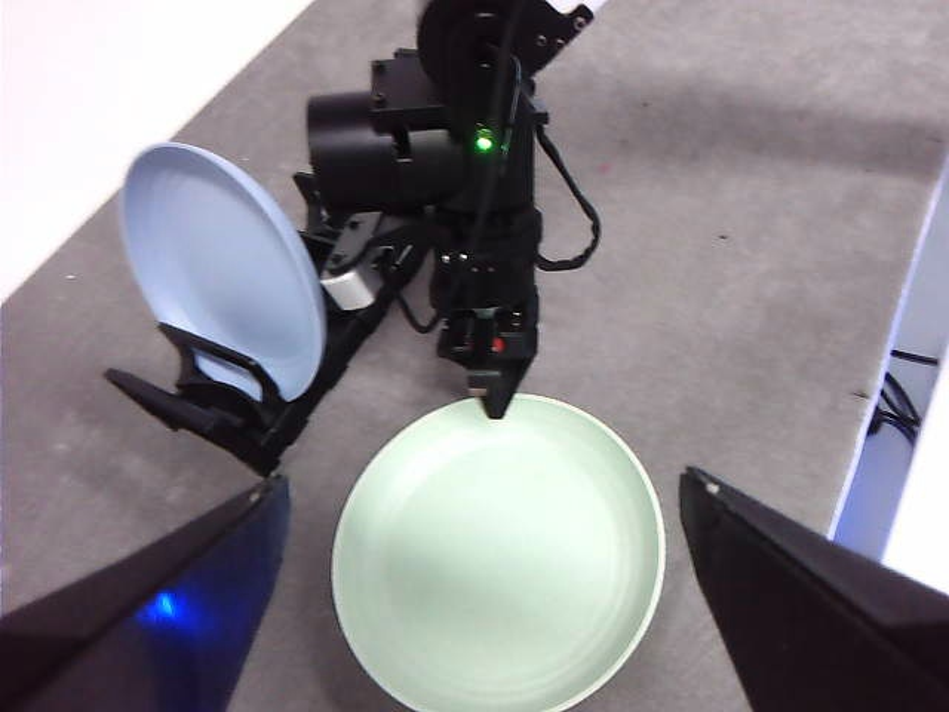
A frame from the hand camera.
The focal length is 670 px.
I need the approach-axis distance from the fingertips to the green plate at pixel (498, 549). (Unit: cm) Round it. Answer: approximately 24 centimeters
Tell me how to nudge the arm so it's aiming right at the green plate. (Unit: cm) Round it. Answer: 1 centimeter to the right and 19 centimeters down
